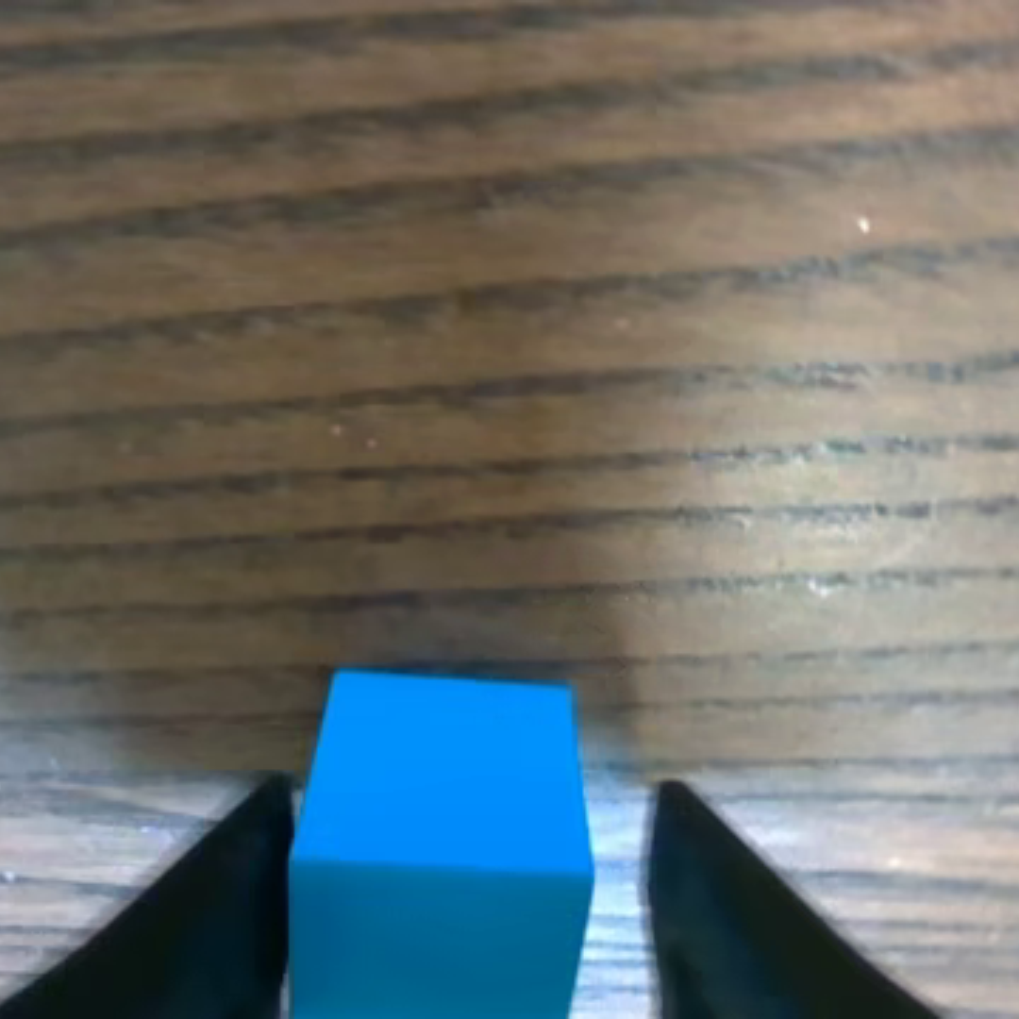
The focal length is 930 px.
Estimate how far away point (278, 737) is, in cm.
10.5
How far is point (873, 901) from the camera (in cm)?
11.6
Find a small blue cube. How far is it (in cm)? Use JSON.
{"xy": [440, 873], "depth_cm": 7.6}
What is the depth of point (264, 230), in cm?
8.5
